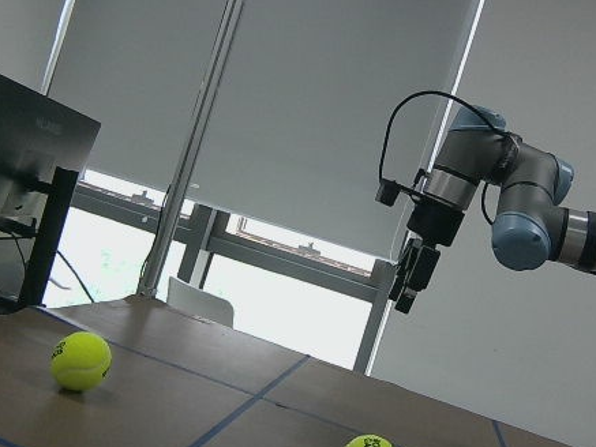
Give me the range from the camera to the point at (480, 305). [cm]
It's roughly 238.2 cm from the lens.

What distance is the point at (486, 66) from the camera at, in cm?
It's roughly 246.0 cm from the lens.

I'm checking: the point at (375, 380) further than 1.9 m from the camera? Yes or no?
no

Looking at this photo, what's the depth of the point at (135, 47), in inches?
About 110.5 in.

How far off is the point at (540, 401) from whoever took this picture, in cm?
Maybe 231.7 cm.

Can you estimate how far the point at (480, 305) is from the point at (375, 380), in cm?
It comes to 122.1 cm.

